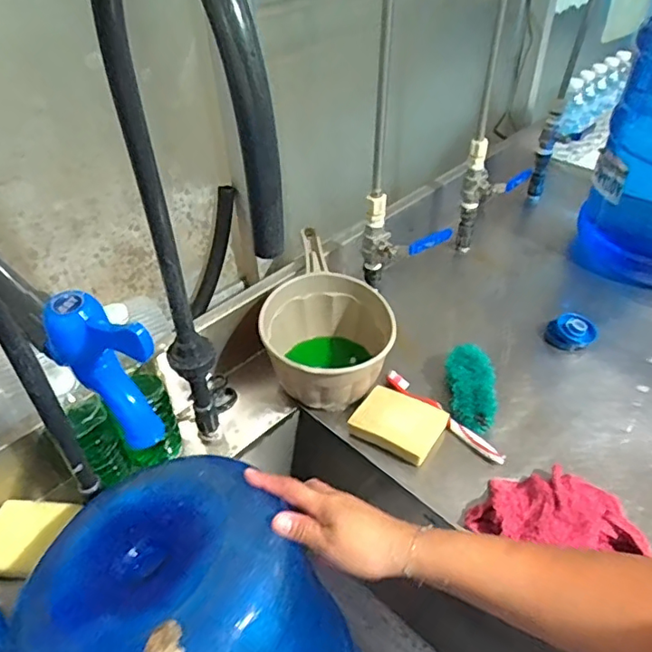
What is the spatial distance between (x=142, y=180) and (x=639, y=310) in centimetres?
76.4

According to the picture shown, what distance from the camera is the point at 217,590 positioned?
1.379 ft

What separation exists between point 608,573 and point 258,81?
39.6 cm

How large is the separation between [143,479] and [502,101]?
102.1 cm

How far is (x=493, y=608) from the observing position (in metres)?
0.42

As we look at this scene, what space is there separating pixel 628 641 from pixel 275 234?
35.5cm

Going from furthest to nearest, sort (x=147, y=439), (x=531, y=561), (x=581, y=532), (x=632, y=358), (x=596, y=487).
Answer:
1. (x=632, y=358)
2. (x=596, y=487)
3. (x=581, y=532)
4. (x=531, y=561)
5. (x=147, y=439)

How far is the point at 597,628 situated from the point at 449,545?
0.11 m

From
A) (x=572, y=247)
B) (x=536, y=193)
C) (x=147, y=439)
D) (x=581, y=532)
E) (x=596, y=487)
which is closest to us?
(x=147, y=439)

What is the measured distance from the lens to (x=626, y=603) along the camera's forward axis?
14.77 inches

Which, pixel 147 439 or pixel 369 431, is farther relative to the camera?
pixel 369 431

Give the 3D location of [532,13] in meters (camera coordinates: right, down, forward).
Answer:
(0.407, -0.615, 1.087)

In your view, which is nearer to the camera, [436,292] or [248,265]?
[248,265]

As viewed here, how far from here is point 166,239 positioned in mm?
510

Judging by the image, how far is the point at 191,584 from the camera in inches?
17.14

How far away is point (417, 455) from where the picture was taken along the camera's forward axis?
647mm

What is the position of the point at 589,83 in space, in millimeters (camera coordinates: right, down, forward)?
(564, -517, 1180)

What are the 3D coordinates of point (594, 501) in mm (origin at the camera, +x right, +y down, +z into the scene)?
(288, 188, 593)

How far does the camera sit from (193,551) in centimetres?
46.6

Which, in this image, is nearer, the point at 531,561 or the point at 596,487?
the point at 531,561

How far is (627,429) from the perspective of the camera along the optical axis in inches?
27.29

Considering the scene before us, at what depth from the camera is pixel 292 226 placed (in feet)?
2.86

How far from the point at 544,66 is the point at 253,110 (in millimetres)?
1029
